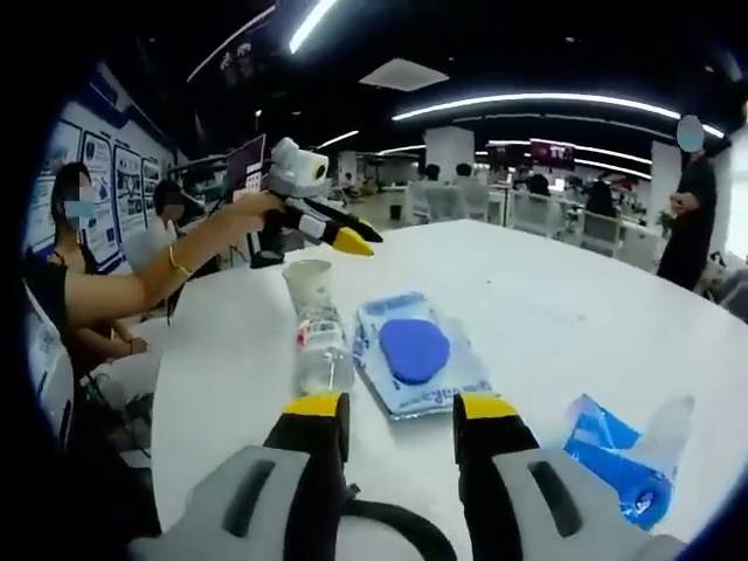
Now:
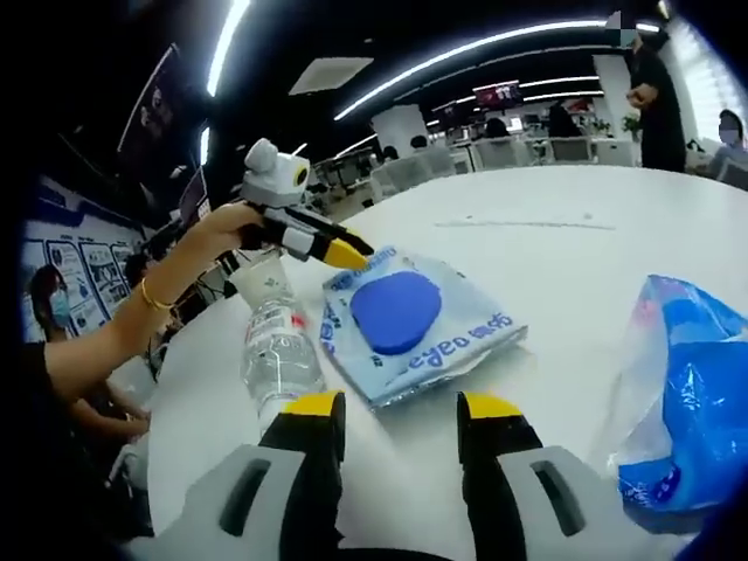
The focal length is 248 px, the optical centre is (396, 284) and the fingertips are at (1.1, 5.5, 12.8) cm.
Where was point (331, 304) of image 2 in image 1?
[364, 326]
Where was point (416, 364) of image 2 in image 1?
[426, 398]
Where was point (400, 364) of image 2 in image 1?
[413, 393]
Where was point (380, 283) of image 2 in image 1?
[406, 322]
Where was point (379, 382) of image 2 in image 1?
[397, 402]
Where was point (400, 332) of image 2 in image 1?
[415, 369]
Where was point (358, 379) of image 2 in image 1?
[382, 395]
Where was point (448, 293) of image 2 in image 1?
[455, 352]
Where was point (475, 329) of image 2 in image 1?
[467, 385]
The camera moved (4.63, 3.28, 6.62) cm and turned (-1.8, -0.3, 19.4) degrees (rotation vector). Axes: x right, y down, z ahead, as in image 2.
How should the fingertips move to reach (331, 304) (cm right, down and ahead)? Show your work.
Match in image 1: (364, 326)
Lens distortion: small
With the camera's turn undone = (364, 326) rotated by (1.8, 0.3, -19.4) degrees = (380, 326)
Disparity in x = 380 - 331 = 49 px
Pixels from centre = 380 - 396 = -16 px
Depth = (focal length × move right - pixels from centre × move ahead) / disparity = (248 × 4.63 - (-16) × 6.62) / 49 = (1148.24 - (-105.92)) / 49 = 1254.16 / 49 = 25.6 cm
Right of the camera ≈ -6.9 cm
Down from the camera ≈ 2.1 cm
Offset = (right, down, depth) - fingertips = (-6.9, 2.1, 25.6) - (1.1, 5.5, 12.8) = (-8.0, -3.4, 12.8) cm
If I closed now, would that point be between the fingertips? no
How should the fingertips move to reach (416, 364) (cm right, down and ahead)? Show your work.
Match in image 1: (426, 398)
Lens distortion: too large to triangulate
Depth ≈ 13.5 cm
Right of the camera ≈ 1.2 cm
Down from the camera ≈ 4.5 cm
Offset = (right, down, depth) - fingertips = (1.2, 4.5, 13.5) - (1.1, 5.5, 12.8) = (0.1, -1.0, 0.7) cm
If I closed now, would that point be between the fingertips? maybe
